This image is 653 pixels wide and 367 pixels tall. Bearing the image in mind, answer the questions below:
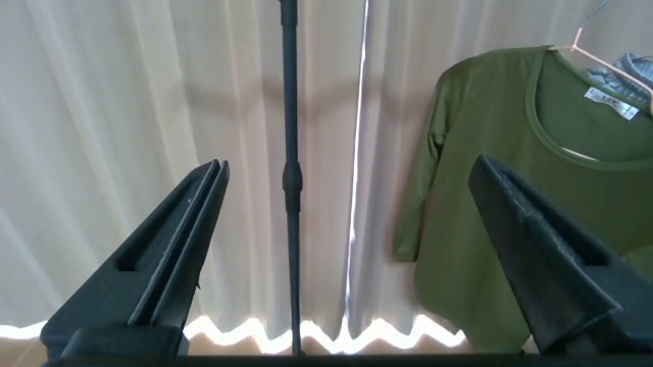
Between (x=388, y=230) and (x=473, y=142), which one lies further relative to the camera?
(x=388, y=230)

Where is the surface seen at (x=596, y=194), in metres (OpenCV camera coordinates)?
(0.334, 0.017, 0.398)

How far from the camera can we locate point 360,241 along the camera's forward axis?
85.4 centimetres

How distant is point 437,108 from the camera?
0.562 metres

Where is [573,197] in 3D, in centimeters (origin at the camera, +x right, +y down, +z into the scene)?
(32.2, 2.2, 41.8)

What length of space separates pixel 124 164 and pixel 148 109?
0.167 m

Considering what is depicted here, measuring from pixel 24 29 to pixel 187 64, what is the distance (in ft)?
1.028

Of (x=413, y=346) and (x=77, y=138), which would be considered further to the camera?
(x=413, y=346)

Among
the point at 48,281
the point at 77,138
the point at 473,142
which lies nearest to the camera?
the point at 473,142

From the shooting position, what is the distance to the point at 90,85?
67.4 centimetres

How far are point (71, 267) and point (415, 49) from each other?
1.141 metres

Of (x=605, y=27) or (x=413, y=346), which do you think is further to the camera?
(x=413, y=346)

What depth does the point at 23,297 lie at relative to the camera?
1.103 metres

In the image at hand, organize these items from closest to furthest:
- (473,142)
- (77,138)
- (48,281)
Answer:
1. (473,142)
2. (77,138)
3. (48,281)

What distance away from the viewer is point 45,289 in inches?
42.25

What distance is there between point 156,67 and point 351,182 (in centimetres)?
46.6

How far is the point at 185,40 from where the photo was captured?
612mm

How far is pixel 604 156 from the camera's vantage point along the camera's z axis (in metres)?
0.387

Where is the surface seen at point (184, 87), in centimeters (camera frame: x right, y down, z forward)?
(-27.7, -18.7, 66.0)

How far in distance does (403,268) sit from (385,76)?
1.769 feet

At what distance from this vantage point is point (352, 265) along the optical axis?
0.899 m

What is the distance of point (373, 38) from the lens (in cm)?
59.5

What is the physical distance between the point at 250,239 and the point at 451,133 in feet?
1.830
